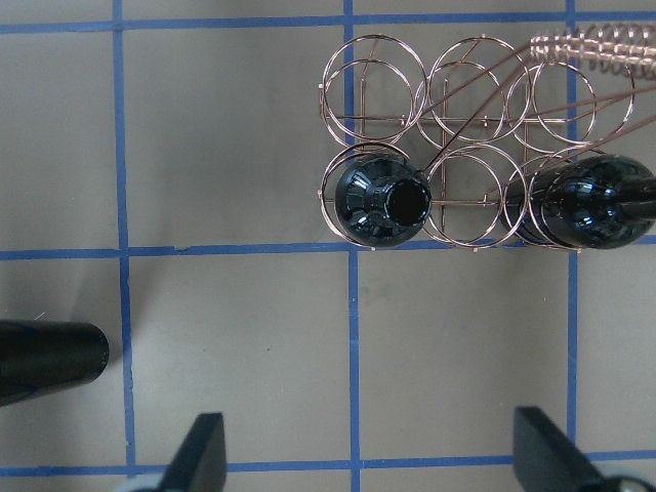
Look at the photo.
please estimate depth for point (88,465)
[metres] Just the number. 0.514
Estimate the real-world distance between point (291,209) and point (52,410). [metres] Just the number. 0.339
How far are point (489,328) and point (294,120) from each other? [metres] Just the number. 0.305
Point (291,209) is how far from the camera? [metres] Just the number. 0.504
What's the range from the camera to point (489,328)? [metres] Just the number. 0.512
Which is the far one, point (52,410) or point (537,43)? point (52,410)
